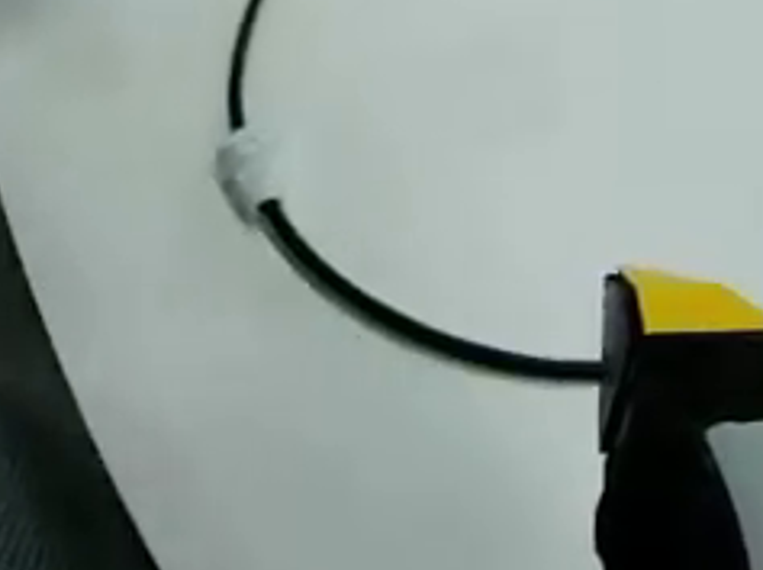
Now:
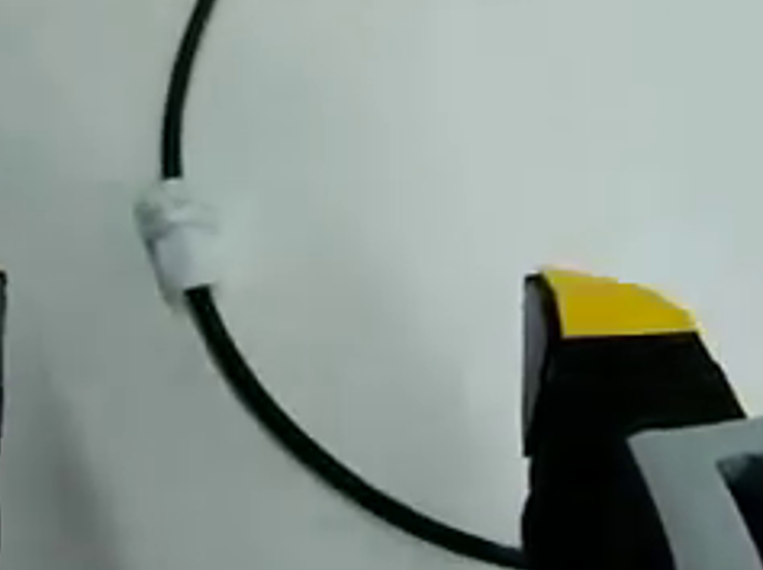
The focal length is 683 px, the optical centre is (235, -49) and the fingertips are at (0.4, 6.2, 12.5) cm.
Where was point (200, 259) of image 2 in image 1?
[268, 179]
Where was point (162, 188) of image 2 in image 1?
[232, 137]
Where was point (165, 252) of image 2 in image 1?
[240, 180]
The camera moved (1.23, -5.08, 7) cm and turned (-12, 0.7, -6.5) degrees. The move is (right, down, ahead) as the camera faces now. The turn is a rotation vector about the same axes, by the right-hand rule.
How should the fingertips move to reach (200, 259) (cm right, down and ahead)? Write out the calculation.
Match in image 1: (268, 179)
Lens distortion: significant, but it mostly cancels in the depth
Without the rotation = (268, 179) rotated by (12, -0.7, 6.5) degrees = (241, 30)
Disparity in y = 30 - 259 = -229 px
Pixels from centre = 30 - (-49) = 79 px
Depth = (focal length * move down - pixels from centre * move ahead) / disparity = (683 * (-5.08) - 79 * 7) / (-229) = (-3469.64 - 553) / (-229) = -4022.64 / (-229) = 17.6 cm
Right of the camera ≈ -1.0 cm
Down from the camera ≈ 8.6 cm
From the fingertips = (right, down, depth) - fingertips = (-1.0, 8.6, 17.6) - (0.4, 6.2, 12.5) = (-1.4, 2.4, 5.1) cm
Between the fingers? no
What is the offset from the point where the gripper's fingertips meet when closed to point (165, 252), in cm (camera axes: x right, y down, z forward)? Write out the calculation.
Match in image 1: (240, 180)
Lens distortion: significant, but it mostly cancels in the depth
Without the rotation = (240, 180) rotated by (12, -0.7, 6.5) degrees = (215, 28)
Disparity in y = 28 - 252 = -224 px
Pixels from centre = 28 - (-49) = 77 px
Depth = (focal length * move down - pixels from centre * move ahead) / disparity = (683 * (-5.08) - 77 * 7) / (-224) = (-3469.64 - 539) / (-224) = -4008.64 / (-224) = 17.9 cm
Right of the camera ≈ -2.0 cm
Down from the camera ≈ 8.5 cm
From the fingertips = (right, down, depth) - fingertips = (-2.0, 8.5, 17.9) - (0.4, 6.2, 12.5) = (-2.4, 2.3, 5.4) cm
Between the fingers? no
